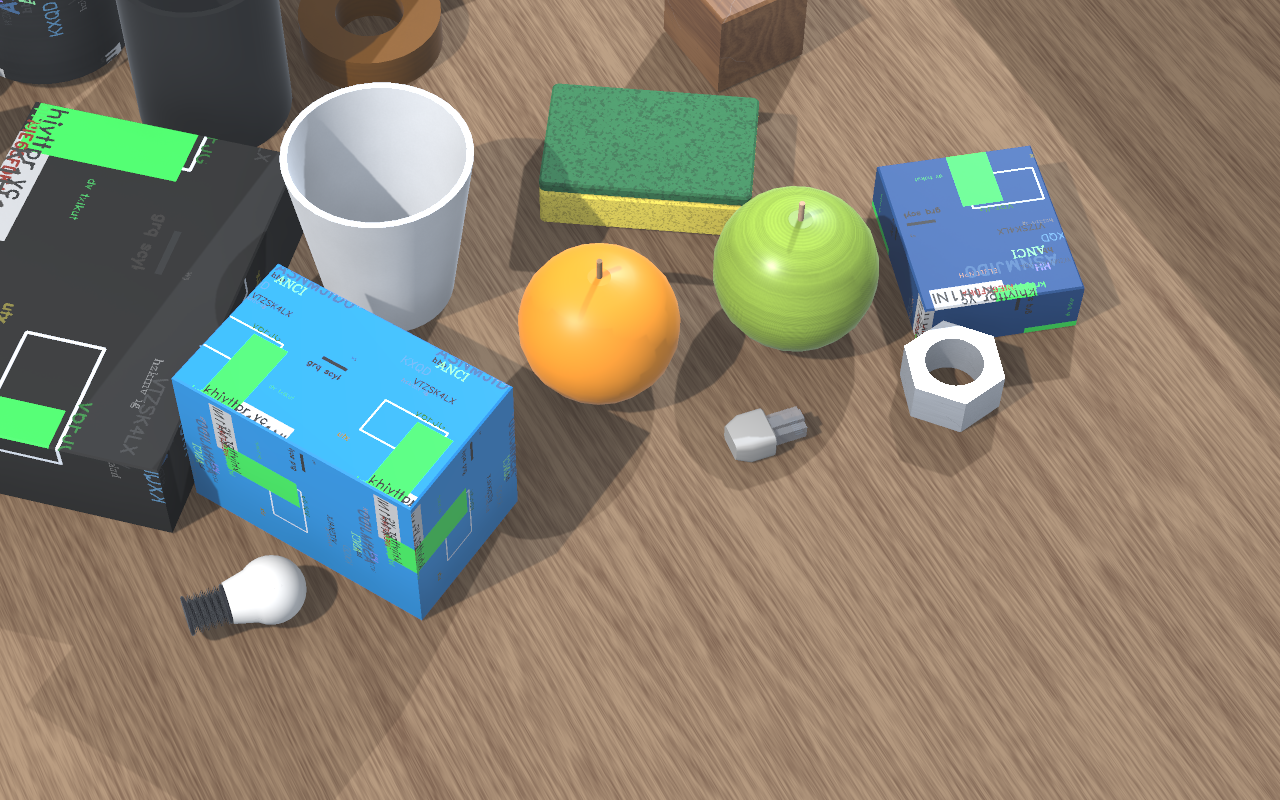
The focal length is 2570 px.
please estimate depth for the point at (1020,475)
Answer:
around 42 inches
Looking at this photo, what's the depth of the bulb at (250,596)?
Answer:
around 40 inches
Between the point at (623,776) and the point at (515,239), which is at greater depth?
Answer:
the point at (515,239)
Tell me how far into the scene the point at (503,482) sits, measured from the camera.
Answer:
around 41 inches
